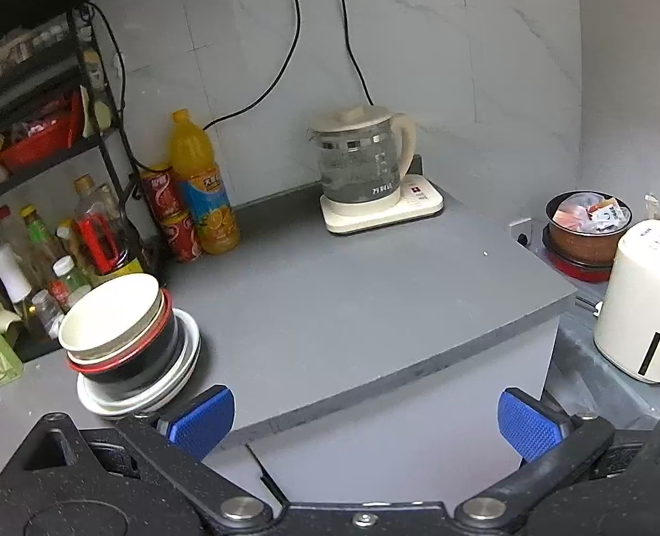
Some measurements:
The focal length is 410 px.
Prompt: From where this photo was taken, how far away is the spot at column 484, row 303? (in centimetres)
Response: 51.9 centimetres.

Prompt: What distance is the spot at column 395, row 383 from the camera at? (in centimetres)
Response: 46.7 centimetres.

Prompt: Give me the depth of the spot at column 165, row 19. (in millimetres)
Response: 603 millimetres.

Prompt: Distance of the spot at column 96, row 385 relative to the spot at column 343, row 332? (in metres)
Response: 0.342 metres.

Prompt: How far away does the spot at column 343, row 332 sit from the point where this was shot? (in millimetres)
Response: 531 millimetres.

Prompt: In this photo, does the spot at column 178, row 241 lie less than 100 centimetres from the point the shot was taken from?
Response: Yes.

